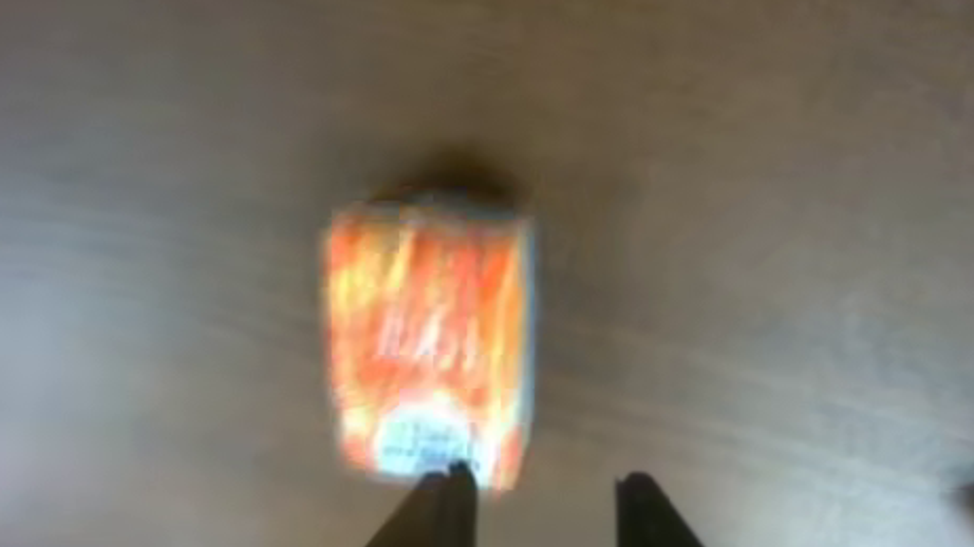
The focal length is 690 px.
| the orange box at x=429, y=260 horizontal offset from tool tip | Left 1 in |
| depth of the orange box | 6 in |
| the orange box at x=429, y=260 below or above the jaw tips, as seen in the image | Above |
